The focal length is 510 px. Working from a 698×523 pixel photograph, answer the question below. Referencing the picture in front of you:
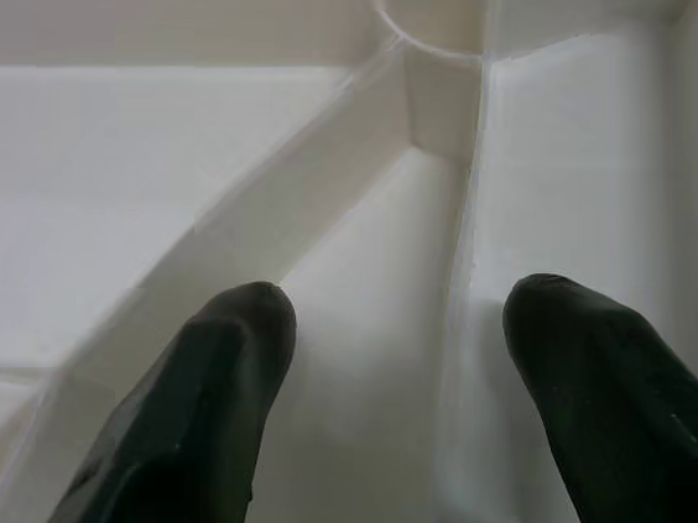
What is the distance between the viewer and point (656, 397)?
0.195 ft

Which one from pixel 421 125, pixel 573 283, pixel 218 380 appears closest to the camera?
pixel 218 380

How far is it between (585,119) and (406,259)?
58mm

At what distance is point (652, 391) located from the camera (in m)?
0.060

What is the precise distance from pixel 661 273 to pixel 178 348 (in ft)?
0.333

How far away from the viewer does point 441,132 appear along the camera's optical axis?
12.6cm

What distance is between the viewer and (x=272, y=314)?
8.8 cm

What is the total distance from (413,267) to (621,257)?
0.047 meters

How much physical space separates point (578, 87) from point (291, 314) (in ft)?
0.313

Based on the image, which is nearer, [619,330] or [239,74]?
[619,330]

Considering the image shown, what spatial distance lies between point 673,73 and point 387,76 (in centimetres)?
7.3

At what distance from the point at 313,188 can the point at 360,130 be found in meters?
0.019

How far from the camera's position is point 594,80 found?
0.424 feet

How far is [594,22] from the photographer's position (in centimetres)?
12.9

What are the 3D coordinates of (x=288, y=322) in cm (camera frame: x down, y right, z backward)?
(1.1, -1.1, -9.3)

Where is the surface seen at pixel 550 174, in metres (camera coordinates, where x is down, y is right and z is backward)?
(-0.021, 0.049, -0.121)

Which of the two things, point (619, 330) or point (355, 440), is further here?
point (355, 440)

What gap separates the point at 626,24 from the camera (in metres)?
0.130

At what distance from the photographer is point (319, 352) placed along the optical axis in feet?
0.372

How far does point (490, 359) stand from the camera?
10.3 cm

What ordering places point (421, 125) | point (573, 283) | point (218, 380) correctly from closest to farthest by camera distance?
point (218, 380) → point (573, 283) → point (421, 125)

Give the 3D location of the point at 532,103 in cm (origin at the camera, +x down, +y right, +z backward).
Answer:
(-4.0, 4.7, -12.8)
